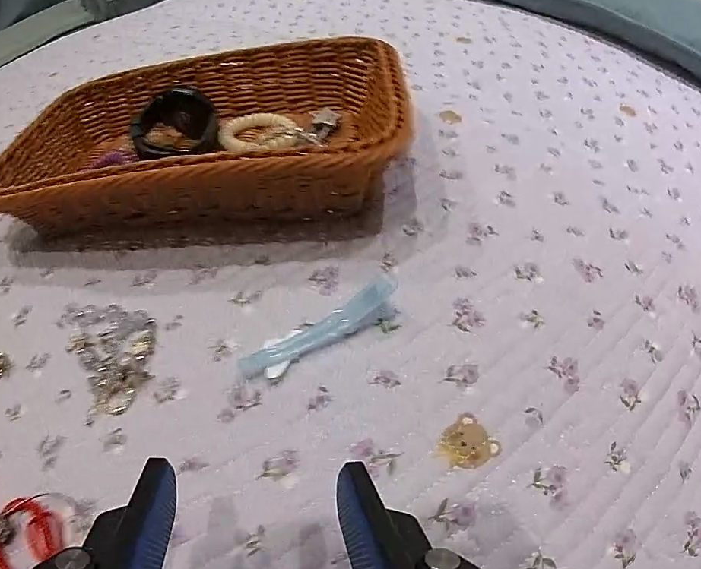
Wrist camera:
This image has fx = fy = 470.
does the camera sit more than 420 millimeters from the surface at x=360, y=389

no

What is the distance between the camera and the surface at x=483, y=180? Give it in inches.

11.6

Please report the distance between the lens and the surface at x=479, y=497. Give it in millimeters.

152

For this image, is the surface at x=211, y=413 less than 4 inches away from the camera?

no

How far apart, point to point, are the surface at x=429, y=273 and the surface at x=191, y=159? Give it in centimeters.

13.2

